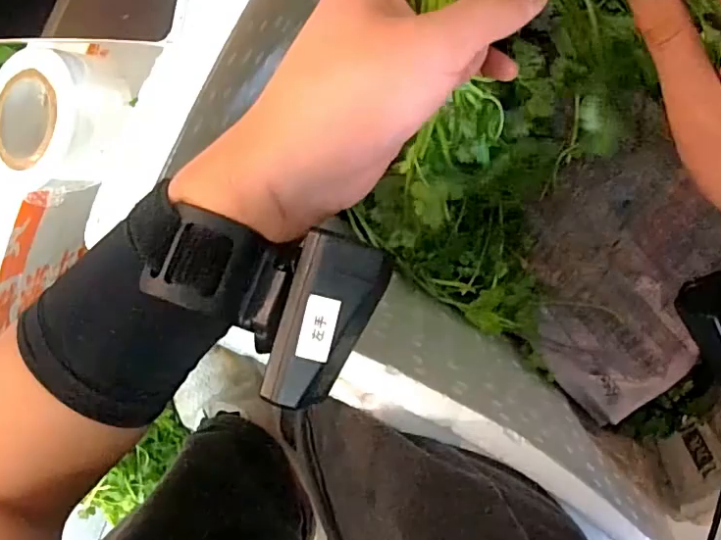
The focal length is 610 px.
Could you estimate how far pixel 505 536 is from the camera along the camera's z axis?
0.213m

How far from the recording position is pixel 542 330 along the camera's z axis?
425 mm

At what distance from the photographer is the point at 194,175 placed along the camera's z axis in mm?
215

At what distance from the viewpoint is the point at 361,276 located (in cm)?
22.0

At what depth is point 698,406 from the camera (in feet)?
1.344

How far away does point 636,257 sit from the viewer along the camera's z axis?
375 mm

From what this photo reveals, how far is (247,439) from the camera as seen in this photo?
51.7 cm

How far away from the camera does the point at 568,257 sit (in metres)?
0.402

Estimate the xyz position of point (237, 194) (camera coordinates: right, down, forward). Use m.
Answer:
(-0.043, -0.027, 0.208)

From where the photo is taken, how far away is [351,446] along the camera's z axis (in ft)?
0.936
